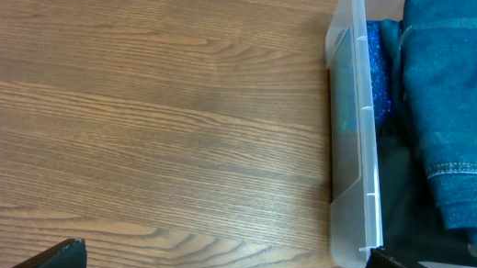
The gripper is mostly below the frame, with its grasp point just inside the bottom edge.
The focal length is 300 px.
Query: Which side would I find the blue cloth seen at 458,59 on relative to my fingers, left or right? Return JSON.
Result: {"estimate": "right"}
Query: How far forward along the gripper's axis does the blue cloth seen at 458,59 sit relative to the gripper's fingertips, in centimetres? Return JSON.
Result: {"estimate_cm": 25.8}
